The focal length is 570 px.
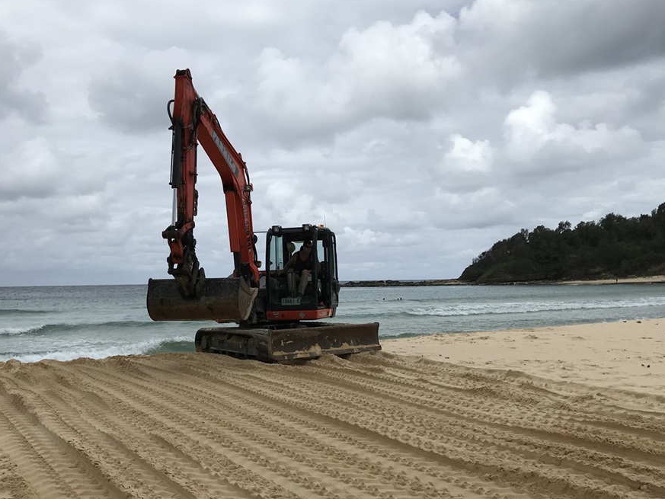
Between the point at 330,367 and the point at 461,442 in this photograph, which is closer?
the point at 461,442

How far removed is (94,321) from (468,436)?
2540 centimetres

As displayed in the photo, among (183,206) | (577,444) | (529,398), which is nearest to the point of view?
(577,444)

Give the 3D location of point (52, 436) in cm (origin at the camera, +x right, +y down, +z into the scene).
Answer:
(-262, 175, 534)

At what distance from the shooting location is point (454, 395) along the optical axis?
6.82m

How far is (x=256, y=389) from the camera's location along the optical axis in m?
7.34

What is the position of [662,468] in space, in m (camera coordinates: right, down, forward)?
(2.39, 1.59, 4.01)

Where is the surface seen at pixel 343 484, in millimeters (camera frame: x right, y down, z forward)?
(75, 1656, 3953)

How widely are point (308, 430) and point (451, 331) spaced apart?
1533cm

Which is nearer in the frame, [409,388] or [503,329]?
[409,388]

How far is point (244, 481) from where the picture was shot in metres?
4.00

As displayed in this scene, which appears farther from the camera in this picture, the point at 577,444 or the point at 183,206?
the point at 183,206

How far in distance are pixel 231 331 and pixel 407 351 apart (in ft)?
12.7

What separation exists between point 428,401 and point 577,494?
2.89 meters

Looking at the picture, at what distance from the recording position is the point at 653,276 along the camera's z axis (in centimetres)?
7832

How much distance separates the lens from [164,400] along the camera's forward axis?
6927mm

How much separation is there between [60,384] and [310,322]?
4981mm

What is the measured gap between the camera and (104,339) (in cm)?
1946

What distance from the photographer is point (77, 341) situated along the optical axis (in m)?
19.0

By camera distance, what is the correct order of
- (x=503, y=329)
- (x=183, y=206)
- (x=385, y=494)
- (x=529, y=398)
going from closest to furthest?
1. (x=385, y=494)
2. (x=529, y=398)
3. (x=183, y=206)
4. (x=503, y=329)

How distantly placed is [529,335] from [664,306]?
782 inches

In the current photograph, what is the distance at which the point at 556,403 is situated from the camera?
6.19 metres

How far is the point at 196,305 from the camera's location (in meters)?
8.46
